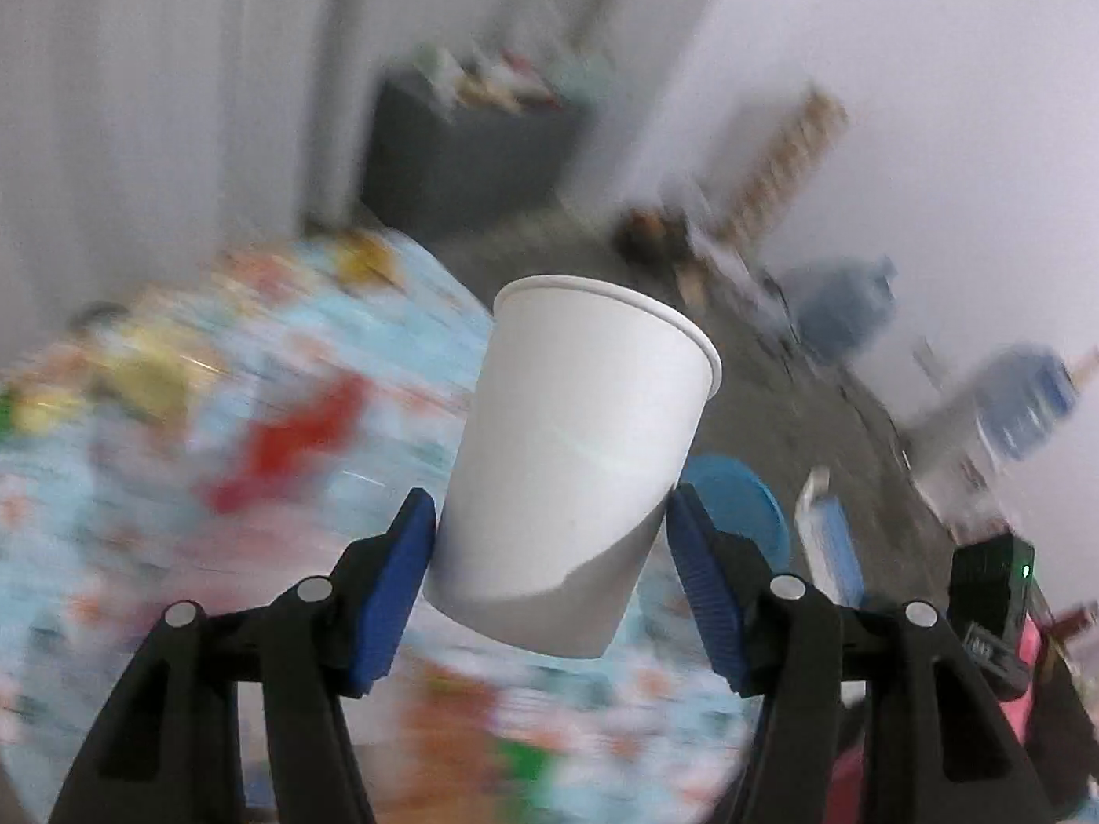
Tell me the distance from the viewpoint to the paper cup at (596, 383). Reply in plain English.

Roughly 10 cm from the viewpoint.

gripper aperture needed for the paper cup at (596, 383)? Reply in plain English.

About 5 cm, judging by the image.

